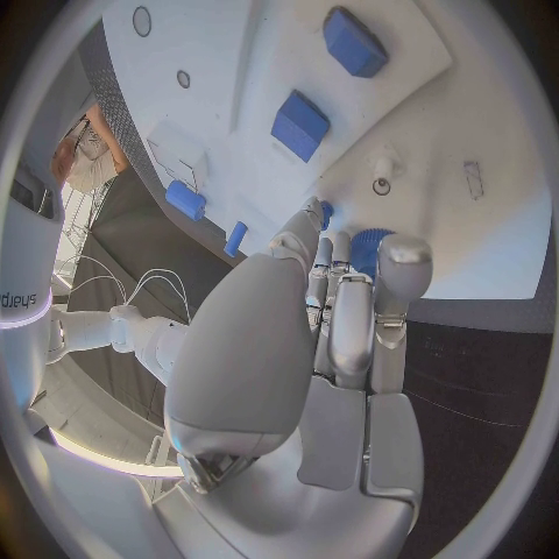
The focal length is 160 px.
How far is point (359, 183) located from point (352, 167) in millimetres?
10

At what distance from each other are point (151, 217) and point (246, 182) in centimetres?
133.1

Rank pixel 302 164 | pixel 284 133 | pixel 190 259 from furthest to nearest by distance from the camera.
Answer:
1. pixel 190 259
2. pixel 302 164
3. pixel 284 133

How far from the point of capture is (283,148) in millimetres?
89

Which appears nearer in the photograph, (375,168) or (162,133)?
(375,168)

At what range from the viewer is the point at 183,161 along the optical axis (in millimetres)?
123

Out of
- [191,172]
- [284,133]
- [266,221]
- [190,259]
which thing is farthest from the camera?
[190,259]

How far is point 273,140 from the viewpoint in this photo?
0.285 feet

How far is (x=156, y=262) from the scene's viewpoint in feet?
3.213

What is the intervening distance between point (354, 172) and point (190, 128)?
14.3 cm

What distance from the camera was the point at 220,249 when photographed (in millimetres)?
540

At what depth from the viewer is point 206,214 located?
287mm

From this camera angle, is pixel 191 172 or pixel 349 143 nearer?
pixel 349 143

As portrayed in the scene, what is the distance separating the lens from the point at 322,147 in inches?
2.91

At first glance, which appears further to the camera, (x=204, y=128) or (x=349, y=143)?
(x=204, y=128)

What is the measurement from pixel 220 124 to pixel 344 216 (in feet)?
0.353

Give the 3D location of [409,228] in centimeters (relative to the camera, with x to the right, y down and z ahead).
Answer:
(8.6, -2.8, 8.5)

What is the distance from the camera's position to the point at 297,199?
0.125 metres

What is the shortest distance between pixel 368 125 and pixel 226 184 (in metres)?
0.156

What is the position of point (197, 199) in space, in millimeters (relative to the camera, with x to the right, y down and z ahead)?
(-132, -101, 213)

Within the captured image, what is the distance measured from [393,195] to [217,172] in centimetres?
16.8

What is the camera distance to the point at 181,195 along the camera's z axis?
202 millimetres

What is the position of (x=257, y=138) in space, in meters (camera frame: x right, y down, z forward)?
(-0.017, -0.078, 0.091)
